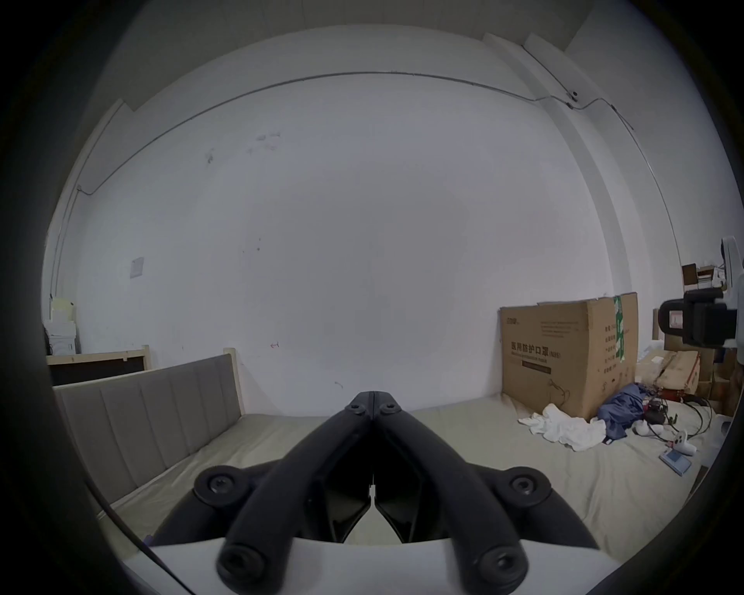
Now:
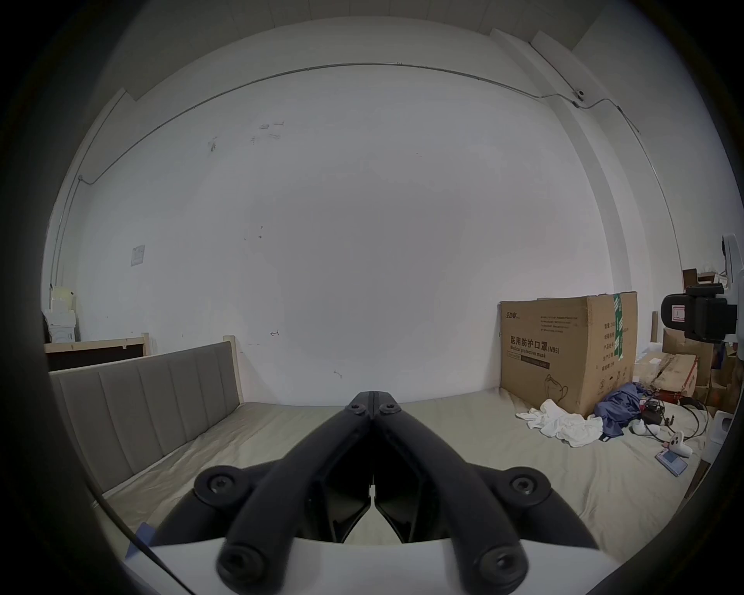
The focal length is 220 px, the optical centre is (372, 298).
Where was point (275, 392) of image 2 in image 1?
[277, 403]
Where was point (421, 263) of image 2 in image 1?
[419, 272]
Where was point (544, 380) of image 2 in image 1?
[546, 385]
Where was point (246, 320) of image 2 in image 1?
[246, 331]
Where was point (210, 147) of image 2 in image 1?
[207, 158]
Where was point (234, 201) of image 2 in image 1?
[232, 212]
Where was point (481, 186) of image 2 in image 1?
[477, 192]
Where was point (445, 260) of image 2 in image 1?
[443, 268]
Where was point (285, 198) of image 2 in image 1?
[282, 209]
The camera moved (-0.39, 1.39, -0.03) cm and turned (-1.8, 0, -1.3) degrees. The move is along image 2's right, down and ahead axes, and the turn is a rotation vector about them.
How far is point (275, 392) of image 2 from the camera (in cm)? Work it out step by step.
Match in image 1: (277, 403)
Lens distortion: too large to triangulate
Depth ≈ 107.9 cm
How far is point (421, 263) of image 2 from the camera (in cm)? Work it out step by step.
Match in image 1: (419, 272)
Lens distortion: small
Corrected for the turn = (419, 272) rotated by (1.8, 0, 1.3) degrees = (420, 266)
Parallax in y = 266 - 263 = 3 px, too small to triangulate
Depth ≈ 113.3 cm
